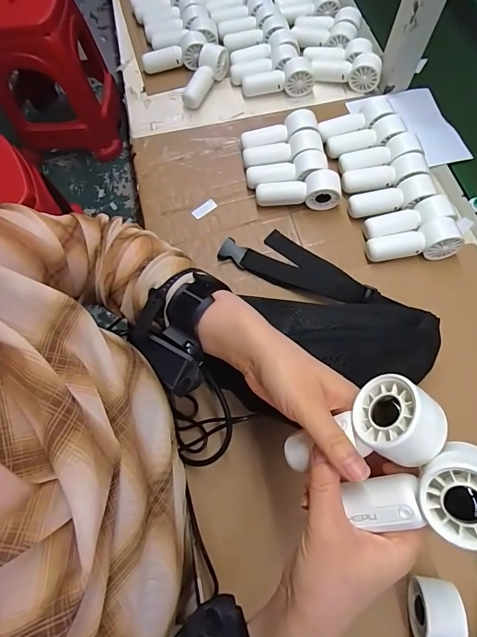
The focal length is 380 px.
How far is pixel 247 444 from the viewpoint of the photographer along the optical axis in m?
0.425

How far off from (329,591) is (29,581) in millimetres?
158

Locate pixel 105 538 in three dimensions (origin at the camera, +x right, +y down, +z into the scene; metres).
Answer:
(-0.073, 0.120, 0.222)

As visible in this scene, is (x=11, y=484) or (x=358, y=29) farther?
(x=358, y=29)

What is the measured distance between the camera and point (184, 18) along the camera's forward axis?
0.586 m

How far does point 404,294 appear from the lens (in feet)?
1.503

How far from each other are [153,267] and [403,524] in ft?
0.861

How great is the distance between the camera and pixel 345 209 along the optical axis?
49.5 centimetres

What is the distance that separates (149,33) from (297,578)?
76.0 cm

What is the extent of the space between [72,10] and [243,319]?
1384 millimetres

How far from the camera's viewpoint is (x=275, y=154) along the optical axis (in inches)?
19.63

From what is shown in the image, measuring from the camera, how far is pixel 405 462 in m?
0.232

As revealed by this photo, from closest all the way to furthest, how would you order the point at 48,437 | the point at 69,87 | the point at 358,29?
the point at 48,437 → the point at 358,29 → the point at 69,87

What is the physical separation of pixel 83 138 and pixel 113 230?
1176 mm

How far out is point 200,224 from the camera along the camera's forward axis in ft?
1.651

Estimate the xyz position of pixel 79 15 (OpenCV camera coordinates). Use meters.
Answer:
(-0.526, -1.004, 1.174)

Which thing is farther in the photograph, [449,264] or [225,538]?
[449,264]

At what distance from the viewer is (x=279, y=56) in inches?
21.58

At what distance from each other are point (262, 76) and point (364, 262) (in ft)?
1.114

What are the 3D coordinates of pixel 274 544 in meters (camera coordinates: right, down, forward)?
(0.035, 0.216, 0.383)

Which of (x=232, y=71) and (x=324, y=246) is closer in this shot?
(x=324, y=246)

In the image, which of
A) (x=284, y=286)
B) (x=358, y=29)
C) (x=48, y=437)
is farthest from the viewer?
(x=358, y=29)

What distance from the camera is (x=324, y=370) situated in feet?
0.889
